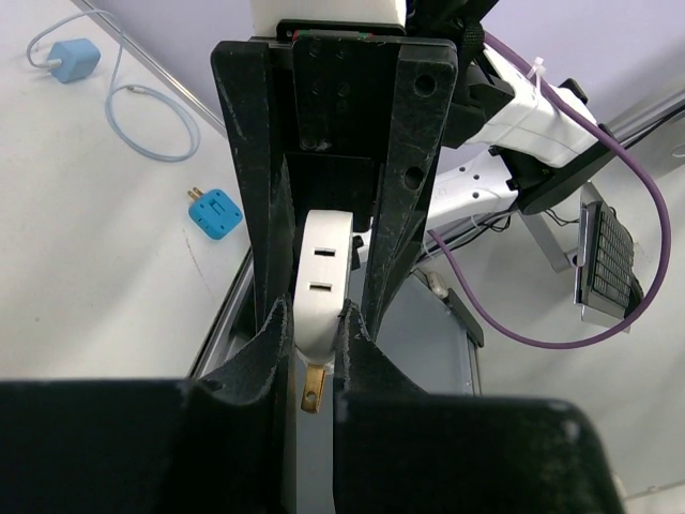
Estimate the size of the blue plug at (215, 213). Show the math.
Actual size ≈ 7.6 cm
Edges: (191, 189), (231, 229)
Apparent size = sqrt((231 - 191)^2 + (229 - 189)^2) = 57 px
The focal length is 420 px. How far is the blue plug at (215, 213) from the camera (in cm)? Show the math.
Distance from the camera = focal length * actual size / apparent size = 420 * 7.6 / 57 = 56.0 cm
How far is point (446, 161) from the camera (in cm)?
72.7
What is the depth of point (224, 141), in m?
0.654
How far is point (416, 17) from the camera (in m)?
0.205
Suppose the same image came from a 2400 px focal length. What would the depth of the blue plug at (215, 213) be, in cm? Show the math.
Distance from the camera = focal length * actual size / apparent size = 2400 * 7.6 / 57 = 320.0 cm
